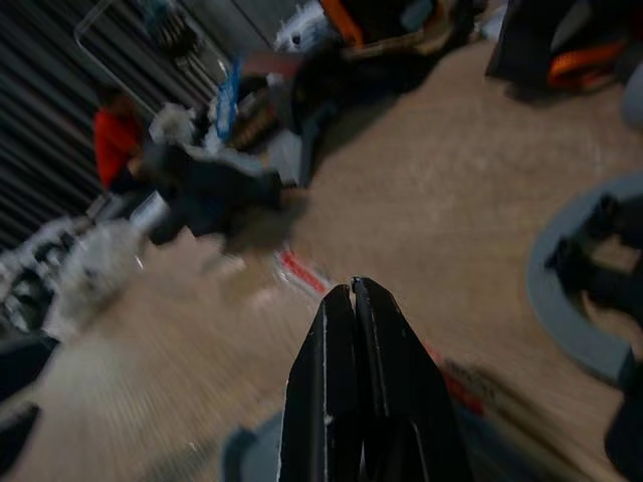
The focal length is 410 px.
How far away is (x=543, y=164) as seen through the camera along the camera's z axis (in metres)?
0.175

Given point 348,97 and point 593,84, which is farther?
point 348,97

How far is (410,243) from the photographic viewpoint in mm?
197

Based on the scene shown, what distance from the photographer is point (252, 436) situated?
0.549 ft

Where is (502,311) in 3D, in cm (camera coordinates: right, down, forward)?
(6.1, 2.6, 13.8)

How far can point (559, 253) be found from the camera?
0.132 metres

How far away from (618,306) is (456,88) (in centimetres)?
20.0

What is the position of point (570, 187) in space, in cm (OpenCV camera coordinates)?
(9.6, -1.9, 15.7)

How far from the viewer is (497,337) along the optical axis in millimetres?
133

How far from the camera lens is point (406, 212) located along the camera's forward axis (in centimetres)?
21.8

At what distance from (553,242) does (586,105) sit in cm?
8.2

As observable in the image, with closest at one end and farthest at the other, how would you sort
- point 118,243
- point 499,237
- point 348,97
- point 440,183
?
1. point 499,237
2. point 440,183
3. point 348,97
4. point 118,243

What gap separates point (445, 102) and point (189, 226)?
20.0cm

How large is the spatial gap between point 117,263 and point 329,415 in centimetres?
46.8

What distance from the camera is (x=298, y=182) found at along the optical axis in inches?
12.24

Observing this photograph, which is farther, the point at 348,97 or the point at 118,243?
the point at 118,243

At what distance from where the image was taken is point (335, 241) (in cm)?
24.3

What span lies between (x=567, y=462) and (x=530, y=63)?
168 millimetres

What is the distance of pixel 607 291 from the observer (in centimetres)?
12.0

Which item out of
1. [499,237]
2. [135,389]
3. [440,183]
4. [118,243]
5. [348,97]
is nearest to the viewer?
[499,237]

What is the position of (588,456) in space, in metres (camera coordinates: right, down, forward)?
(0.064, 0.053, 0.097)

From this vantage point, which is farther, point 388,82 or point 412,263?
point 388,82
